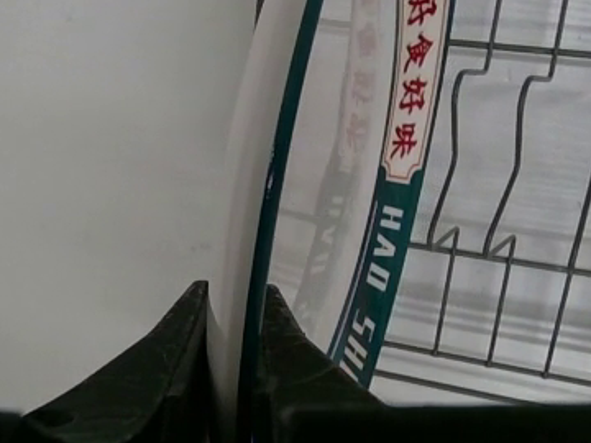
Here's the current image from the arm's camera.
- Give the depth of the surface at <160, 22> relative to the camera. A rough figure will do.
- Estimated at 38 centimetres.
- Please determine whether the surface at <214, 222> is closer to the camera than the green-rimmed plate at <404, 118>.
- Nope
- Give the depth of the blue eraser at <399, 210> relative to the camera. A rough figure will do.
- I don't see a blue eraser.
